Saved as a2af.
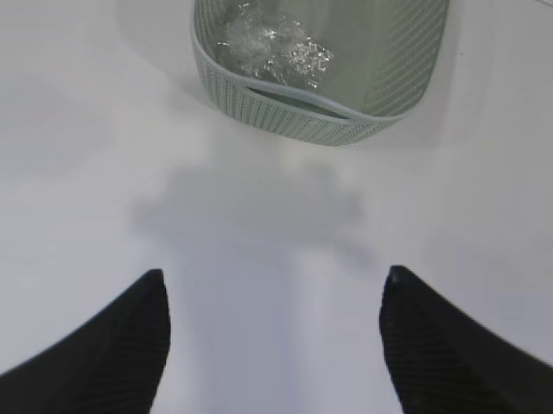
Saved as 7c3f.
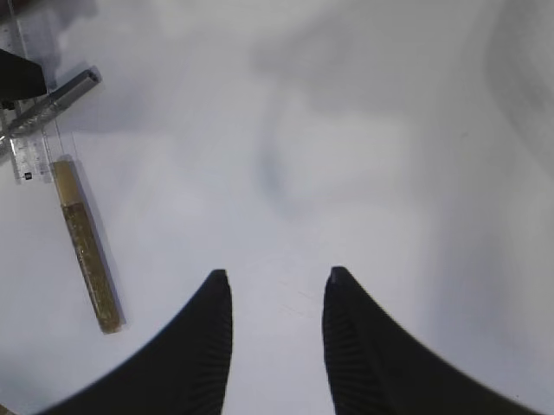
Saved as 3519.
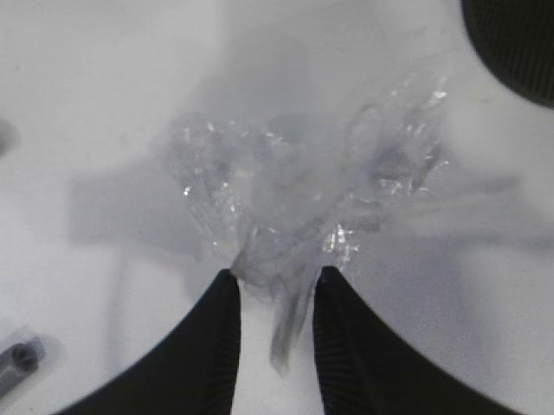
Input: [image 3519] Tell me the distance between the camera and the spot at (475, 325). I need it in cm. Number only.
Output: 14.4
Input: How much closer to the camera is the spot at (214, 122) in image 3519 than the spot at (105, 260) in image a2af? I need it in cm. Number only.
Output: 14.0
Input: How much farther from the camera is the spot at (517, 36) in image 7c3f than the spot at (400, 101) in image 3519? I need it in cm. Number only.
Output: 12.4
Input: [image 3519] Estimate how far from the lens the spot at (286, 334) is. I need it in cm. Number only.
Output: 14.5
